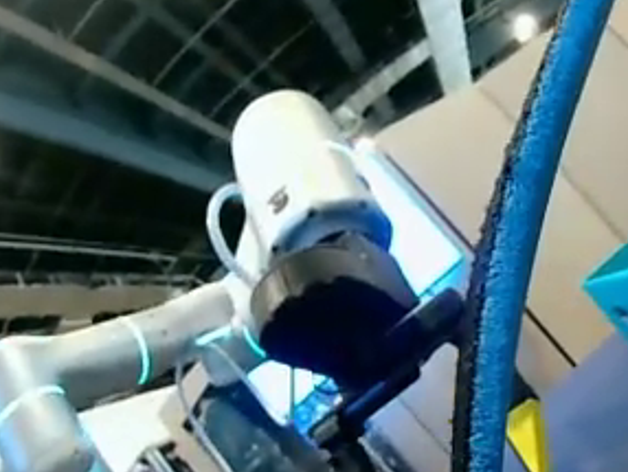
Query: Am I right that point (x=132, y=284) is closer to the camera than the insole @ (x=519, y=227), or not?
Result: No.
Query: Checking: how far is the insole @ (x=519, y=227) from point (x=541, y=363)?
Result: Around 1.91 metres.
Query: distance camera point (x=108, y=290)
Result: Around 6.20 metres.
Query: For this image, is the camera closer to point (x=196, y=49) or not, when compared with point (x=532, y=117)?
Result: No.
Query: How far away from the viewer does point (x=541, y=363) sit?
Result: Around 1.68 metres.
